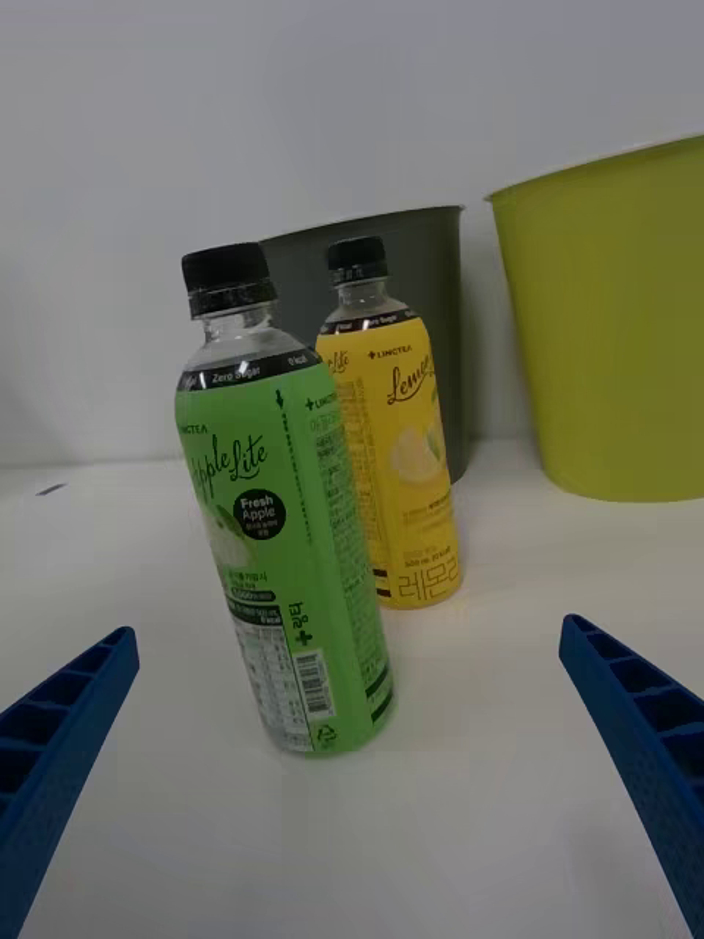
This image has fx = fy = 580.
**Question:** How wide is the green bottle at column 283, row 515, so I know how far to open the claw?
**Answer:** 2.3 inches

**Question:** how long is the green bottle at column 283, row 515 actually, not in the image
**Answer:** 8.0 inches

